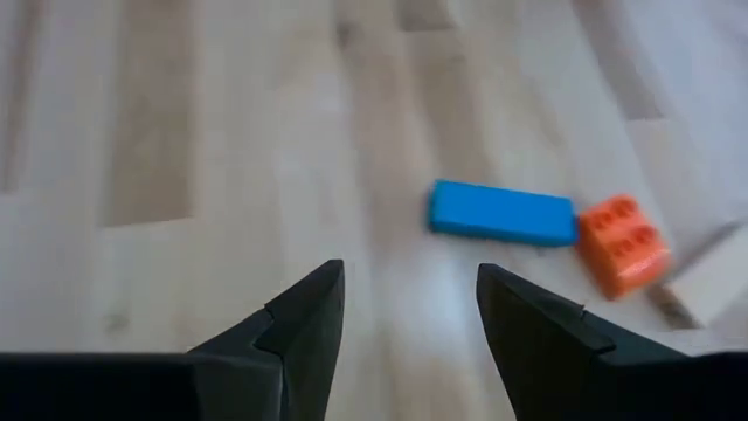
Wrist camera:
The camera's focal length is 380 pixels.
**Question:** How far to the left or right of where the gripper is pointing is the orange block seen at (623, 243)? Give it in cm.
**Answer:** Right 11 cm.

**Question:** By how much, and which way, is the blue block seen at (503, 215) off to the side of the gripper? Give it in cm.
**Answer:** Right 5 cm.

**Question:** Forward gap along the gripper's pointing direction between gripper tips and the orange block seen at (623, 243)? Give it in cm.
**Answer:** 8 cm.

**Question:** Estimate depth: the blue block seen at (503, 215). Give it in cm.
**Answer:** 20 cm.

